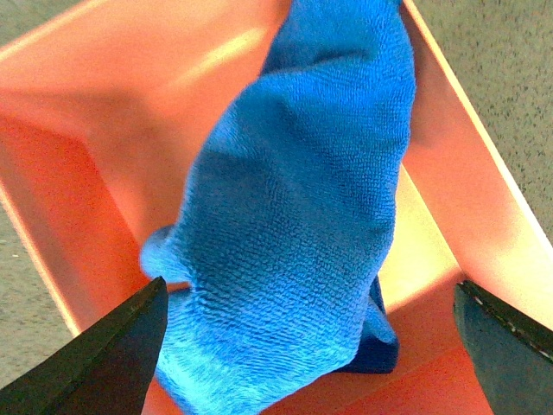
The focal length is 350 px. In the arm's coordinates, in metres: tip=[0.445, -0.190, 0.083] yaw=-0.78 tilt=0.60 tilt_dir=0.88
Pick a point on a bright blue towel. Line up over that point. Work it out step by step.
Bright blue towel: pixel (294, 225)
Where the gripper would land: (301, 271)
Gap right in the image ≈ -0.003 m
Gap up in the image ≈ 0.021 m
Image right, in the arm's axes = (cos(yaw), sin(yaw)) = (cos(-0.78), sin(-0.78)) = (0.711, -0.703)
Image up, in the arm's axes = (-sin(yaw), cos(yaw)) = (0.703, 0.711)
Move = gap right × image right + gap up × image up = -0.003 × (0.711, -0.703) + 0.021 × (0.703, 0.711) = (0.013, 0.017) m
New position = tip + move = (0.445, -0.190) + (0.013, 0.017) = (0.458, -0.173) m
Distance to move = √(0.013² + 0.017²) = 0.021 m
Lined up before the move (within 0.02 m)? 0.021 ≥ 0.02, so no
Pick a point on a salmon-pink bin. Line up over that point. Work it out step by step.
Salmon-pink bin: pixel (104, 130)
Where the gripper would land: (301, 271)
Gap right in the image ≈ -0.171 m
Gap up in the image ≈ 0.105 m
Image right, in the arm's axes = (cos(yaw), sin(yaw)) = (cos(-0.78), sin(-0.78)) = (0.711, -0.703)
Image up, in the arm's axes = (-sin(yaw), cos(yaw)) = (0.703, 0.711)
Move = gap right × image right + gap up × image up = -0.171 × (0.711, -0.703) + 0.105 × (0.703, 0.711) = (-0.048, 0.195) m
New position = tip + move = (0.445, -0.190) + (-0.048, 0.195) = (0.397, 0.005) m
Distance to move = √((-0.048)² + 0.195²) = 0.201 m
Lined up before the move (within 0.02 m)? 0.201 ≥ 0.02, so no
